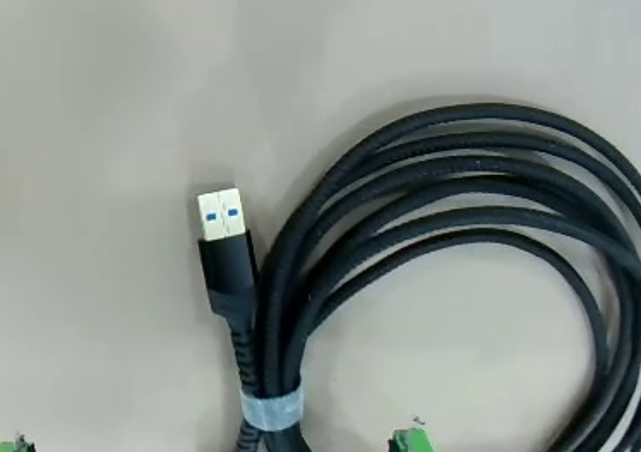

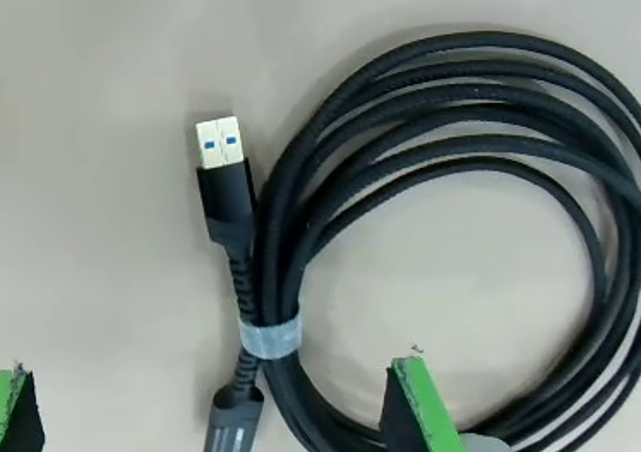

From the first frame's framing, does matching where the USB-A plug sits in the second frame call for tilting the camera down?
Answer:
yes
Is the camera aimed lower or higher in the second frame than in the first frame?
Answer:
lower
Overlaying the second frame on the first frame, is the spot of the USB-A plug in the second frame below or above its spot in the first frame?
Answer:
above
